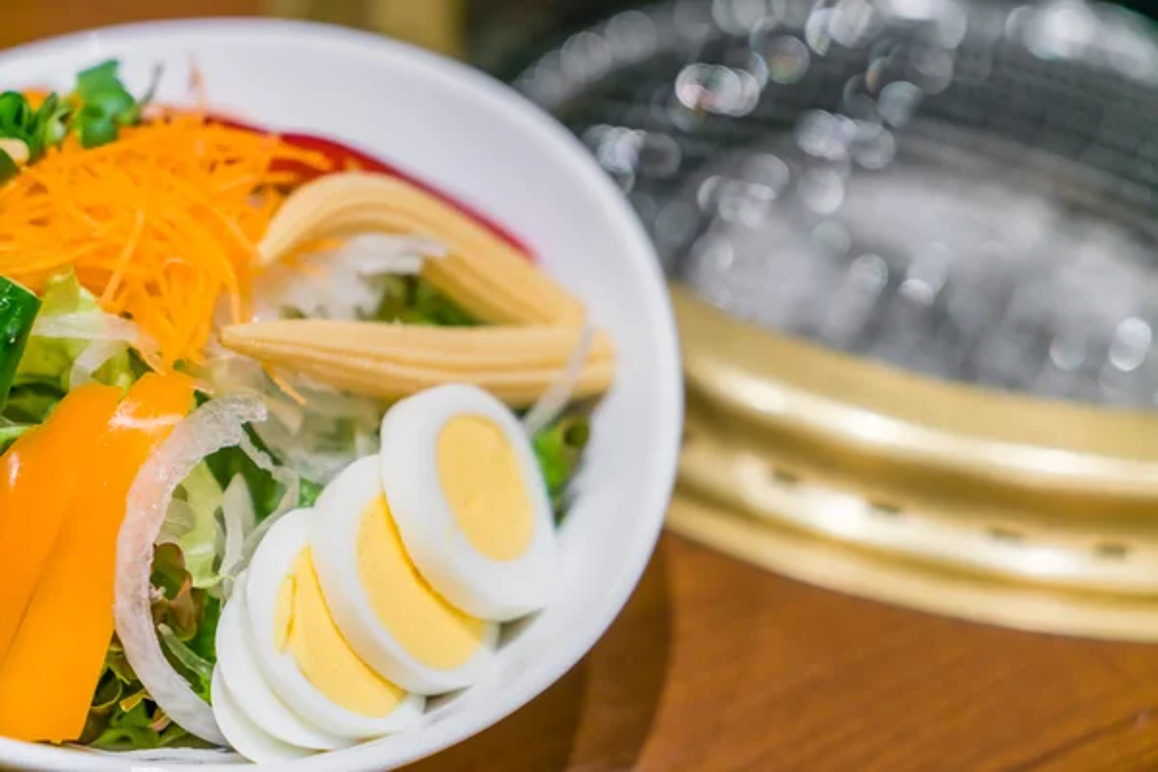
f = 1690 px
[INFO] the egg white located at (356, 595) measured width (centimetres): 4.3
[INFO] the egg yolk located at (410, 597) z distance from camera (centimetres): 32.4
[INFO] the boiled egg slice located at (390, 591) major axis length (centimetres): 4.6
[INFO] the egg yolk located at (410, 597) overall length (centimetres): 3.3
[INFO] the boiled egg slice located at (390, 591) depth (from camera) (centimetres): 32.1
